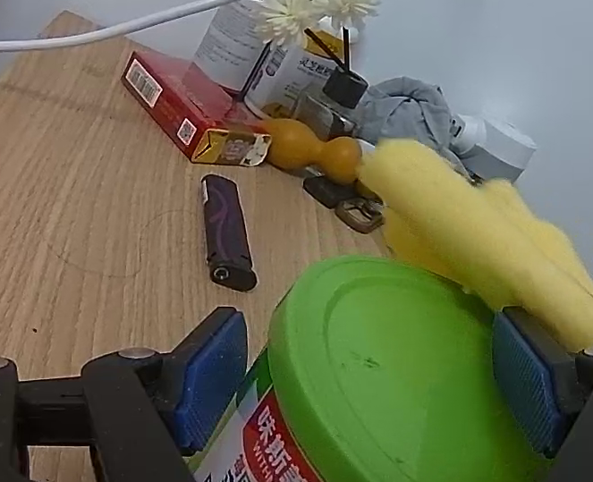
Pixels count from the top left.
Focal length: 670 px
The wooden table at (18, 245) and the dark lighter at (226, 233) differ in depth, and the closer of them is the wooden table.
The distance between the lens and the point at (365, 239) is 38 cm.
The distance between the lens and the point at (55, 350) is 20 cm.
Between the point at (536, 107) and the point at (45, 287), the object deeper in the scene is the point at (536, 107).
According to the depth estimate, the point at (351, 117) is 41 cm from the camera.
